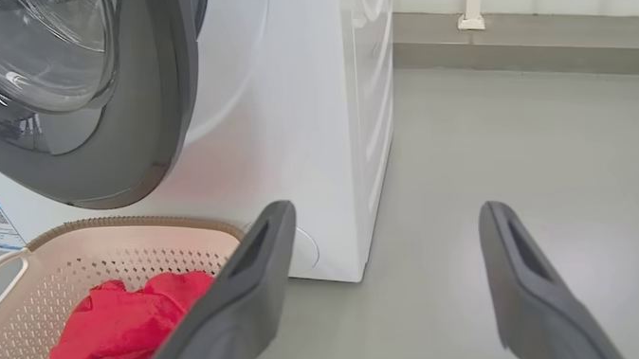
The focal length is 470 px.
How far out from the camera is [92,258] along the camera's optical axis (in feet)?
2.214

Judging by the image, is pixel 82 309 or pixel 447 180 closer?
pixel 82 309

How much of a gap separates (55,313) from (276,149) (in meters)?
0.370

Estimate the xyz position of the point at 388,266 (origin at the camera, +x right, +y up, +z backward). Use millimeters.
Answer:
(107, -136, -722)

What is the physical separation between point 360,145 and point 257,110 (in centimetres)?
14.2

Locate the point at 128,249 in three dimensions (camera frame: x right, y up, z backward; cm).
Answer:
(-25.9, -9.6, -67.0)

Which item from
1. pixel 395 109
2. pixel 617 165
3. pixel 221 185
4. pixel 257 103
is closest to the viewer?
pixel 257 103

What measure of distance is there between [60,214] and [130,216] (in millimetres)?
129

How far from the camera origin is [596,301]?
620mm

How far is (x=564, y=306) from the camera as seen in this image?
74 millimetres

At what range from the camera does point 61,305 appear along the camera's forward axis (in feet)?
2.131

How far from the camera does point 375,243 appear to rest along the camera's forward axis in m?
0.766

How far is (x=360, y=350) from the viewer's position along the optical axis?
2.007 ft

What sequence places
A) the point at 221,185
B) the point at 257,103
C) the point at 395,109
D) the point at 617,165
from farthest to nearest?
the point at 395,109 → the point at 617,165 → the point at 221,185 → the point at 257,103

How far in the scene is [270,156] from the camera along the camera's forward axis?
561 mm

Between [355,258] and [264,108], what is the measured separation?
0.803ft

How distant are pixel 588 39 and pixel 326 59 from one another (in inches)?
41.57

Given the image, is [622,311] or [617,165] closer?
[622,311]

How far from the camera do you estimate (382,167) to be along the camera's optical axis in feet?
2.823

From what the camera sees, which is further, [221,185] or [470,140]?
[470,140]

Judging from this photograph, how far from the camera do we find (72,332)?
550 millimetres

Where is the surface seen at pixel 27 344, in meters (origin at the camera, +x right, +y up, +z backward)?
(-0.351, -0.199, -0.597)

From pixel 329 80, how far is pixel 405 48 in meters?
0.878
